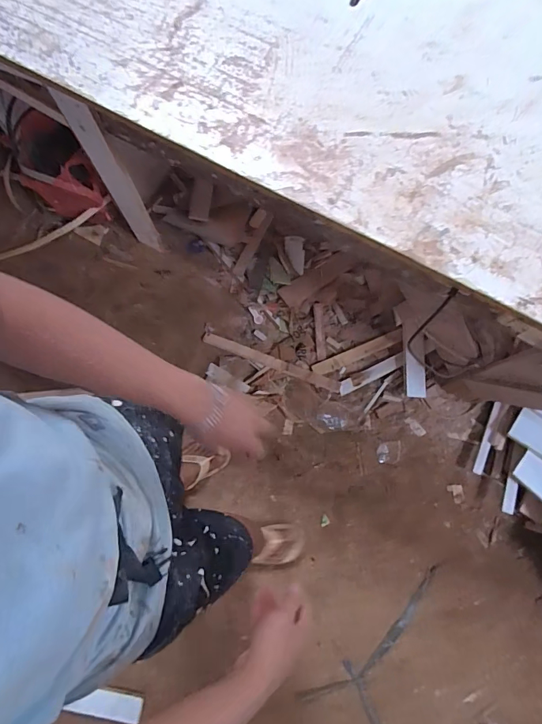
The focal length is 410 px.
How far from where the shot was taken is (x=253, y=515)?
56.31 inches

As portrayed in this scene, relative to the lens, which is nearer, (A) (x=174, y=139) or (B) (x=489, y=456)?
(A) (x=174, y=139)

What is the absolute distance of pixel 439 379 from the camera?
1.44 meters

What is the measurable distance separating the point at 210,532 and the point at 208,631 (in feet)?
2.92

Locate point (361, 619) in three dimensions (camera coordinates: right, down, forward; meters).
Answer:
(0.301, 0.858, 1.381)

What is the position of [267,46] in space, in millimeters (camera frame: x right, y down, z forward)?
(-7, -595, 780)

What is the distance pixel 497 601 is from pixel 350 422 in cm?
75.4

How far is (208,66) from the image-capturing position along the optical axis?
2.531 ft

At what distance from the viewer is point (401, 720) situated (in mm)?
1293

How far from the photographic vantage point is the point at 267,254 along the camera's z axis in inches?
63.91

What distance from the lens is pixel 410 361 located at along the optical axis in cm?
139.2

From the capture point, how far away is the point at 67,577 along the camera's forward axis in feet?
0.99

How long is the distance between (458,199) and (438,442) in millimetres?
979

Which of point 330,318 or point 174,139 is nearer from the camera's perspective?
point 174,139

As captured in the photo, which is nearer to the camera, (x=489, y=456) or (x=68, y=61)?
(x=68, y=61)

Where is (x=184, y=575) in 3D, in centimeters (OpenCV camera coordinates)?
(-12.2, 30.1, 58.4)

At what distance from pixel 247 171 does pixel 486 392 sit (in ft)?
3.35

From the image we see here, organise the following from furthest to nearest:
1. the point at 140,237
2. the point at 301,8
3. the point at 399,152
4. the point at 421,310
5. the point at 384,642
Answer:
the point at 140,237, the point at 384,642, the point at 421,310, the point at 301,8, the point at 399,152

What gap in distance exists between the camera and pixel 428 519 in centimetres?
142.8

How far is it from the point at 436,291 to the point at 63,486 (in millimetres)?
814

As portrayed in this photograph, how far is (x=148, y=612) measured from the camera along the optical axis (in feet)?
1.60

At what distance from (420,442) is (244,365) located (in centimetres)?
69.3

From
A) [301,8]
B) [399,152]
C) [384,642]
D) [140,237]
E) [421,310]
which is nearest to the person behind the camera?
[399,152]
